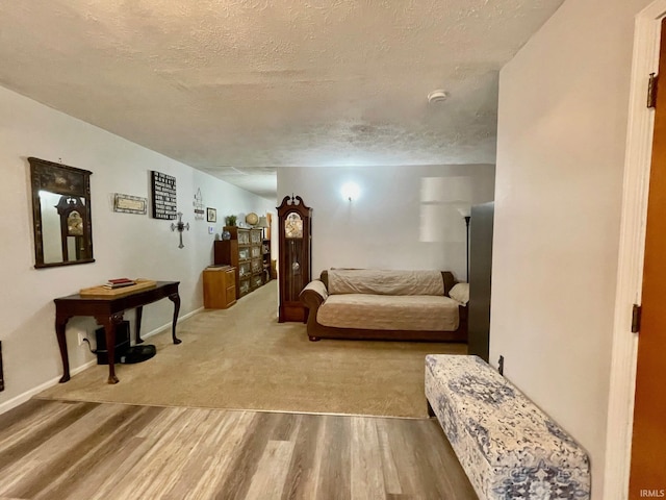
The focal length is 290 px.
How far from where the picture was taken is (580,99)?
1.22 meters

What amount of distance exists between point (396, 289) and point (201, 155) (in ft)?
10.9

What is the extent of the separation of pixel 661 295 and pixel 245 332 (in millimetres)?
3924

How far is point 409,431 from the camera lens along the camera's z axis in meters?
2.02

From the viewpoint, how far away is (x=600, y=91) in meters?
1.12

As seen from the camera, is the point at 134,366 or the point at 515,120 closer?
the point at 515,120

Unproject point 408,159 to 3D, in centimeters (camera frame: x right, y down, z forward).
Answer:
(108, -129, 421)

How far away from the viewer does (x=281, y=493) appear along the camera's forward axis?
1.53m

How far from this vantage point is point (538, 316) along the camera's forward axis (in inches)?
58.8

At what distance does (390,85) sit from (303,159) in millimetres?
2265

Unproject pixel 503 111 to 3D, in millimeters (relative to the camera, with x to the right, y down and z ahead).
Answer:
(1069, -866, 1841)

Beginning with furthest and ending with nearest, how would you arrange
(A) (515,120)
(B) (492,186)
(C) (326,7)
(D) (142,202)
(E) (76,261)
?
(B) (492,186) → (D) (142,202) → (E) (76,261) → (A) (515,120) → (C) (326,7)

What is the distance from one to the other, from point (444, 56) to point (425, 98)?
0.53 m

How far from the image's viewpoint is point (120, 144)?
130 inches

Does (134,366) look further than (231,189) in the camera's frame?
No

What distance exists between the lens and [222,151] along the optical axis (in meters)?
3.74

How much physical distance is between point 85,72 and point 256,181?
13.6 ft

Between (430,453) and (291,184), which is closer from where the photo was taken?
(430,453)

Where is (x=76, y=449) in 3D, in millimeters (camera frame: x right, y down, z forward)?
(-1596, 1240, 1823)

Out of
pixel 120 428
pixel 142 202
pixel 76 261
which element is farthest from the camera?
pixel 142 202

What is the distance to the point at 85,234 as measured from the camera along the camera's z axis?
2.86 meters

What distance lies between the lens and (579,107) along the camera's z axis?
4.03 ft

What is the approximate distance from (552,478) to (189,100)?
3139mm
